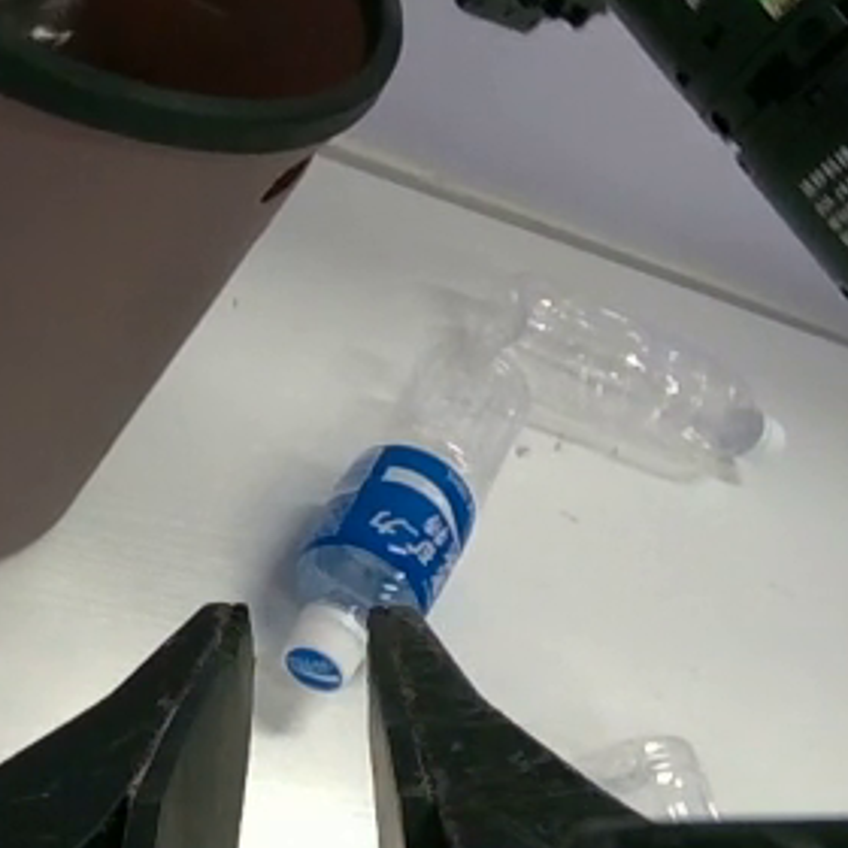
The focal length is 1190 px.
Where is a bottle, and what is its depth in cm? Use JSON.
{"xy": [386, 543], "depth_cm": 49.0}
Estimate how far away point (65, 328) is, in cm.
33.9
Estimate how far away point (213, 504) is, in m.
0.535
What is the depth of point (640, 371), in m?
0.677
